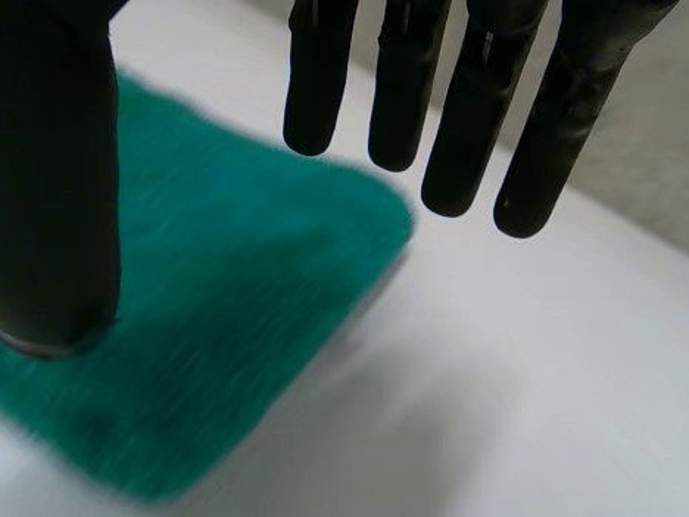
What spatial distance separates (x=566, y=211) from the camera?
1.740ft

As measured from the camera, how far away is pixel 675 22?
0.57 meters

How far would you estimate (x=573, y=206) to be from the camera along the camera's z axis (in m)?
0.56

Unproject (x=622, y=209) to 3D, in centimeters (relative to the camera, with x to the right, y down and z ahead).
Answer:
(29.0, -5.0, 62.4)

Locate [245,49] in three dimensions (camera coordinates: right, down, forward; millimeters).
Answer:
(-95, -198, 558)

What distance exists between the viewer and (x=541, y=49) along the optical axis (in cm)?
63.1

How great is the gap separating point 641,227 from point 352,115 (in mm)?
331

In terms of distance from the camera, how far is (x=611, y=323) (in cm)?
33.7

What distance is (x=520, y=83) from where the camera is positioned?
64.8cm

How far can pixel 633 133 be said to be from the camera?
0.60 meters

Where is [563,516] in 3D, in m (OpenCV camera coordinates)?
(0.078, 0.092, 0.206)

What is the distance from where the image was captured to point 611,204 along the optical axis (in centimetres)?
62.8

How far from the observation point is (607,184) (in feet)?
2.06
